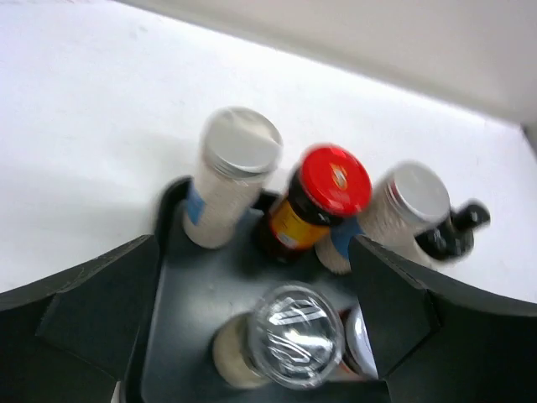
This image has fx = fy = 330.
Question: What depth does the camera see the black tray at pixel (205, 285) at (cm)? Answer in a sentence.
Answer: I'd say 32.9 cm.

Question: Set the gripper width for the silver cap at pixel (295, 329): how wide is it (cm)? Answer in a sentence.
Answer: I'd estimate 6.1 cm.

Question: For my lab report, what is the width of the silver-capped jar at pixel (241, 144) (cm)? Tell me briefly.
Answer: Something like 5.1 cm.

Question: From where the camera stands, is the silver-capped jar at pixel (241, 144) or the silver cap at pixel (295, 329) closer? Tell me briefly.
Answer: The silver cap, by the look of it.

